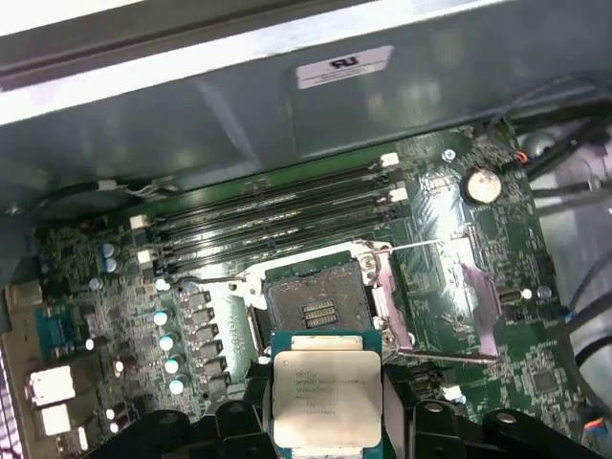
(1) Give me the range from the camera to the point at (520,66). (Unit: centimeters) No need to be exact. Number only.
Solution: 16
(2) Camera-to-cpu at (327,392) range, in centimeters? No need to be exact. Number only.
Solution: 15
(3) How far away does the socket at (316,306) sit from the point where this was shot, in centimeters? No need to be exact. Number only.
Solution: 23
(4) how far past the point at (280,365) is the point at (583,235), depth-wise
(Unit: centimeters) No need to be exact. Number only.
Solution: 9
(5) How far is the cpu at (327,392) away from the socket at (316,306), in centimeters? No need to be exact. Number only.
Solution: 8
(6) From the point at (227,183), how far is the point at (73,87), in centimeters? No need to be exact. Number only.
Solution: 15
